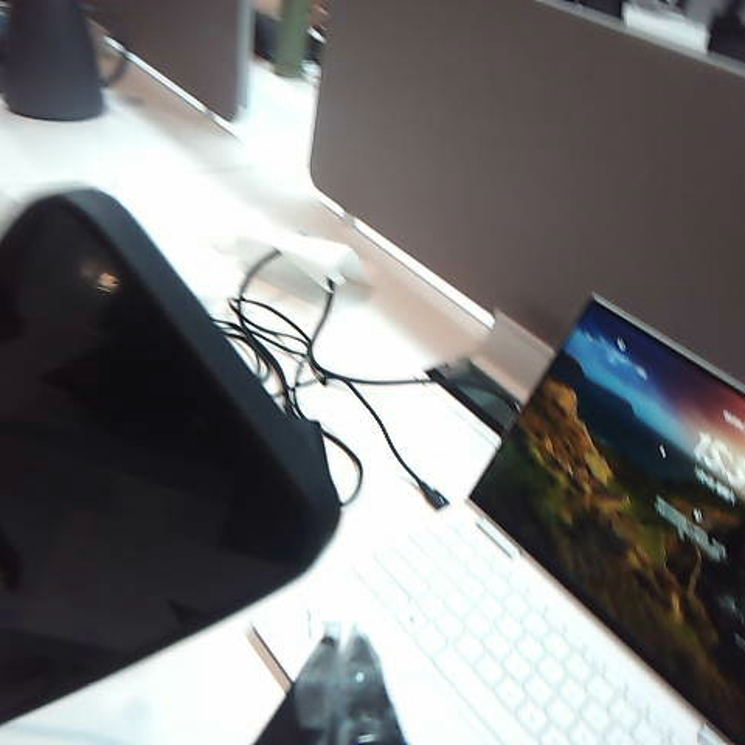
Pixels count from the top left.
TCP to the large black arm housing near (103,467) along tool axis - 4.5 centimetres.
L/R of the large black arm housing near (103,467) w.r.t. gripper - Left.
